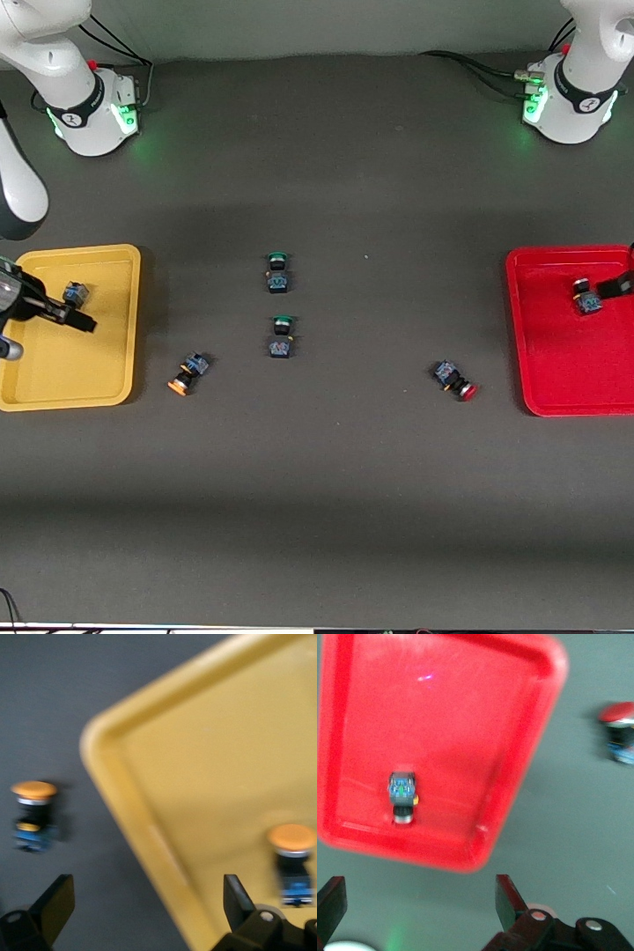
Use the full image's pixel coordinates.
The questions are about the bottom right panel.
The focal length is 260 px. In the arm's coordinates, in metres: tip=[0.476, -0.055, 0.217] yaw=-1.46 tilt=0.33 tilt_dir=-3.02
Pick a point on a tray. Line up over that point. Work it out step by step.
Tray: at (442, 713)
Going straight down, the gripper lands at: (429, 775)
Error right in the picture ≈ 0.021 m
Error up in the picture ≈ 0.085 m
Picture right, in the arm's axes = (cos(yaw), sin(yaw)) = (cos(-1.46), sin(-1.46)) = (0.111, -0.994)
Picture up, in the arm's axes = (-sin(yaw), cos(yaw)) = (0.994, 0.111)
Move = error right × picture right + error up × picture up = 0.021 × (0.111, -0.994) + 0.085 × (0.994, 0.111) = (0.087, -0.011) m
Target = tip + move = (0.476, -0.055) + (0.087, -0.011) = (0.563, -0.066) m
Distance to move = √(0.087² + (-0.011)²) = 0.088 m
Lined up before moving (within 0.02 m)? 0.088 ≥ 0.02, so no
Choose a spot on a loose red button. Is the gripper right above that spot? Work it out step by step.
Loose red button: at (623, 732)
Going straight down, the gripper lands at: (429, 775)
Error right in the picture ≈ 0.250 m
Error up in the picture ≈ 0.060 m
Picture right, in the arm's axes = (cos(yaw), sin(yaw)) = (cos(-1.46), sin(-1.46)) = (0.111, -0.994)
Picture up, in the arm's axes = (-sin(yaw), cos(yaw)) = (0.994, 0.111)
Move = error right × picture right + error up × picture up = 0.250 × (0.111, -0.994) + 0.060 × (0.994, 0.111) = (0.087, -0.242) m
Target = tip + move = (0.476, -0.055) + (0.087, -0.242) = (0.563, -0.297) m
Distance to move = √(0.087² + (-0.242)²) = 0.257 m
Lined up (within 0.02 m)? 0.257 ≥ 0.02, so no
